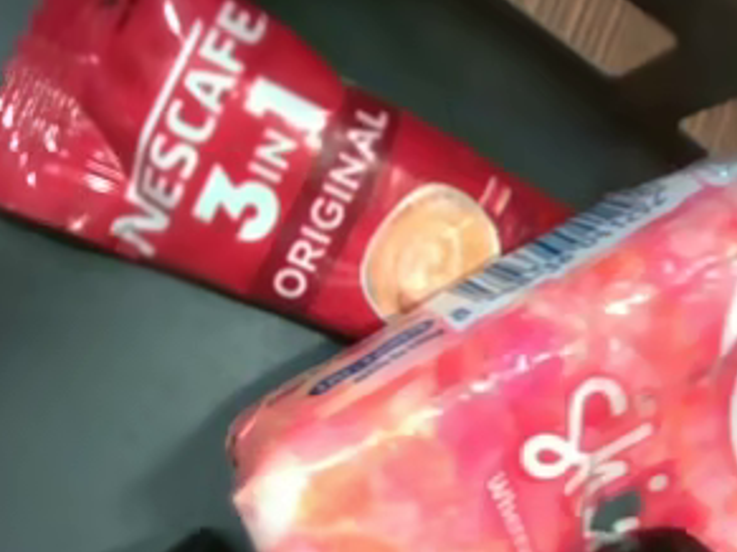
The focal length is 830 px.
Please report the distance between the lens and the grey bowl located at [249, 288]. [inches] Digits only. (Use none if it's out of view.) none
